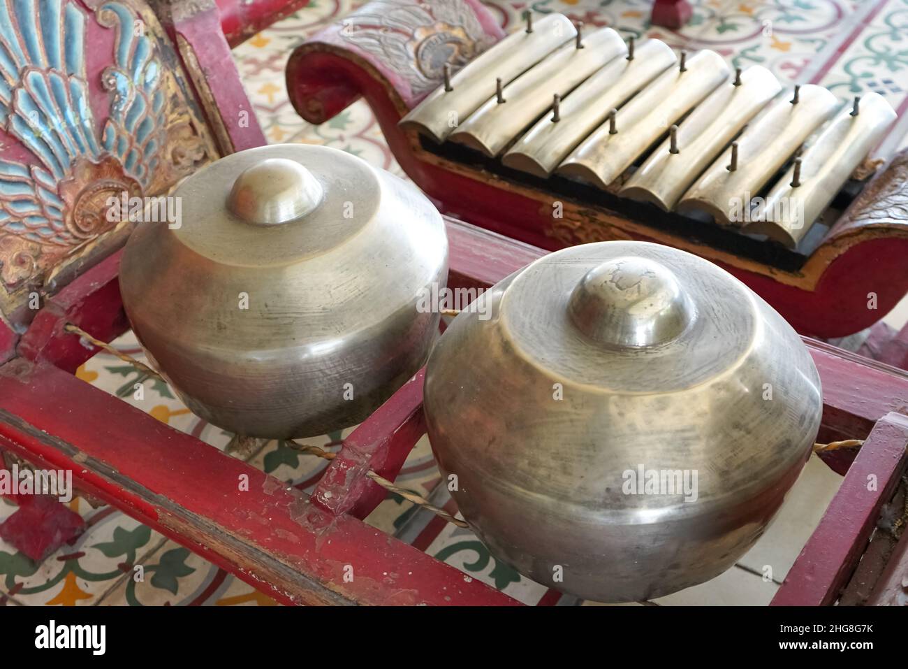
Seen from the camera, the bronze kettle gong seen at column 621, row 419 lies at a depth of 125cm.
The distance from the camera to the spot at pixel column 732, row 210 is 184cm.
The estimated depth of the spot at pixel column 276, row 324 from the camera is 144cm.
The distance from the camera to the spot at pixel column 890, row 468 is 139cm.
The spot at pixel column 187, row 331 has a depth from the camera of 146cm.
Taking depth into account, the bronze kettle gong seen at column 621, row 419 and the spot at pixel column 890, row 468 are 29cm apart.
